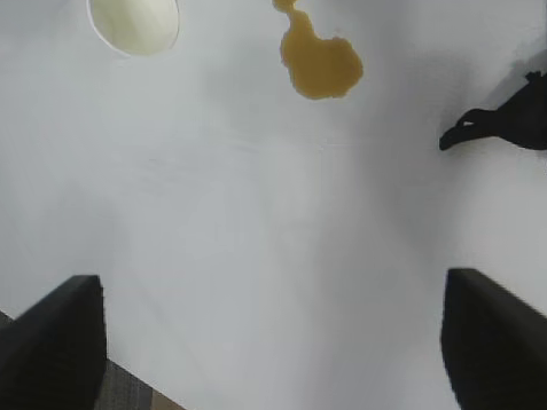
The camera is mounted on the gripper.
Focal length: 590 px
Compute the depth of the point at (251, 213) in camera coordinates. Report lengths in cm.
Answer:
Approx. 39.7 centimetres
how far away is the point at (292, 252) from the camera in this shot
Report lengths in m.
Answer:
Approx. 0.381 metres
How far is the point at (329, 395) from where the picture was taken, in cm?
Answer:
Approx. 37.5 centimetres
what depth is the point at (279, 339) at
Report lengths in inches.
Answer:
Approx. 15.5 inches
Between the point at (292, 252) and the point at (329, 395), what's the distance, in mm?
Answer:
Approx. 90 millimetres
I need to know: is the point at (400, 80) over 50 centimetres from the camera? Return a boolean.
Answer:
False
